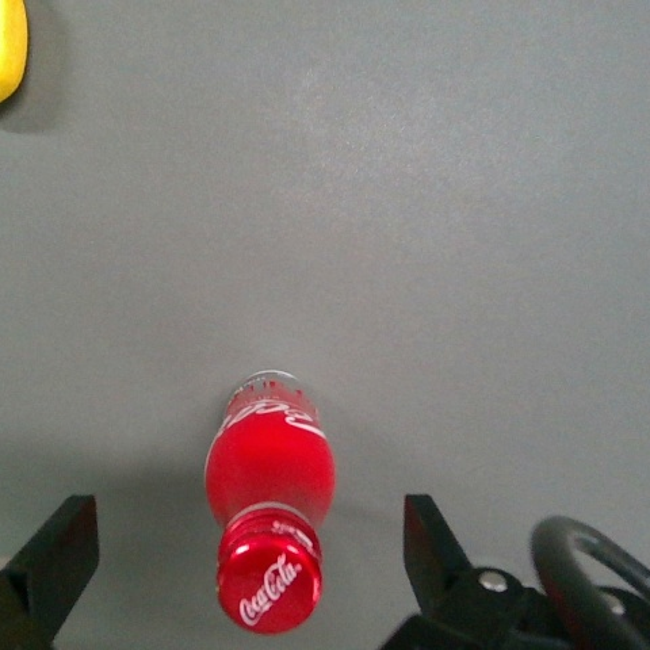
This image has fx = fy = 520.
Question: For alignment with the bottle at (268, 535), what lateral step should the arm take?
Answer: right: 8 millimeters

